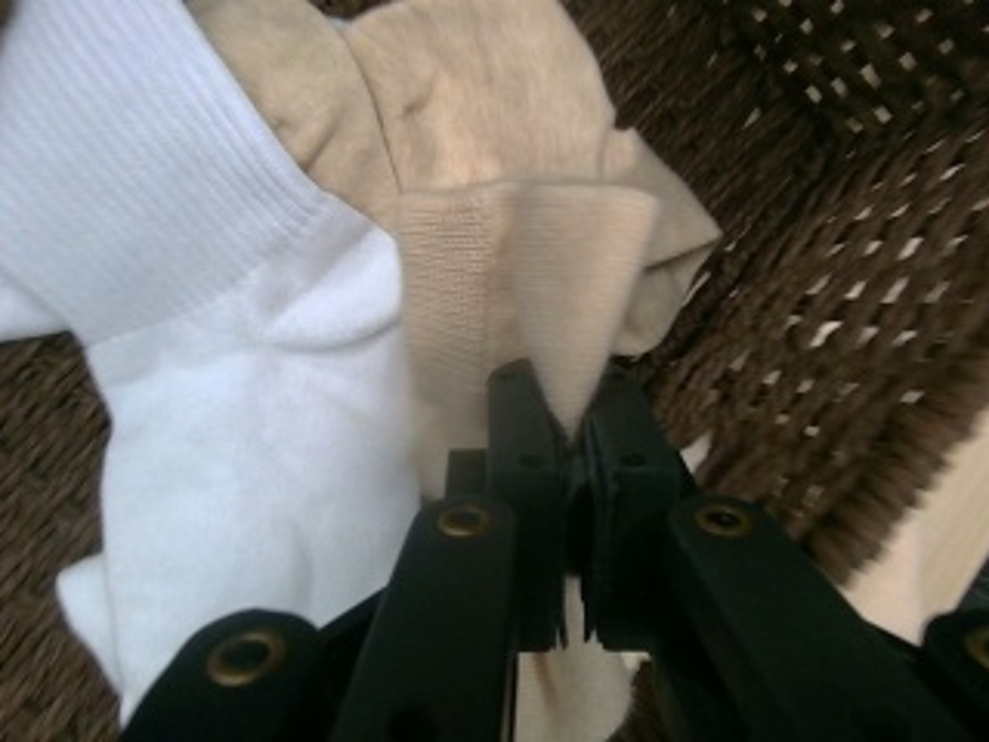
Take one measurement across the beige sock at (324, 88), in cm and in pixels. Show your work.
Real size ≈ 2.6 cm
Endpoints: (272, 125), (356, 67)
Apparent size = sqrt((356 - 272)^2 + (125 - 67)^2) = 102 px
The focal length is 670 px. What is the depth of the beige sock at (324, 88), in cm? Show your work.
Depth = focal length * real size / apparent size = 670 * 2.6 / 102 = 17.1 cm
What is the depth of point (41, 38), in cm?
14.1
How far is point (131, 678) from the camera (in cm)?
16.7
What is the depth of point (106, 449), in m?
0.17
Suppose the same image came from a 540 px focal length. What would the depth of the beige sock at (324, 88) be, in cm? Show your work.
Depth = focal length * real size / apparent size = 540 * 2.6 / 102 = 13.8 cm
